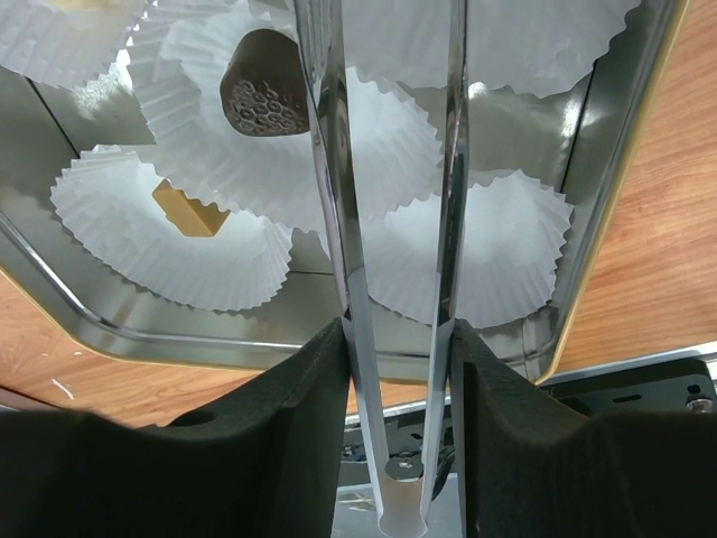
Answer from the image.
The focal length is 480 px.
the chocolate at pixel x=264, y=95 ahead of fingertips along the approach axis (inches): 1.7
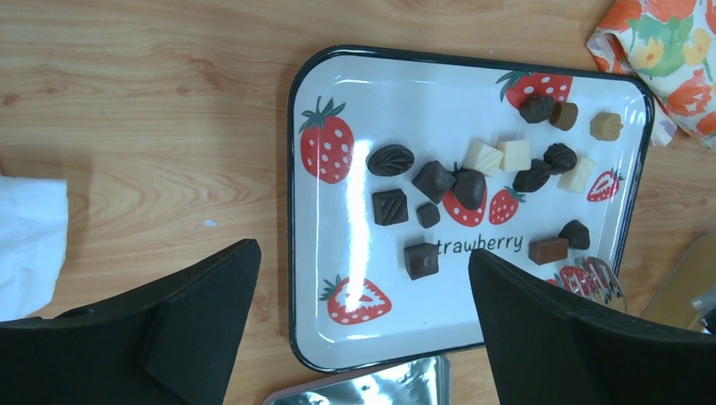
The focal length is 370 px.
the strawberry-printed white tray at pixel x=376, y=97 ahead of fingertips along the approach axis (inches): 6.4
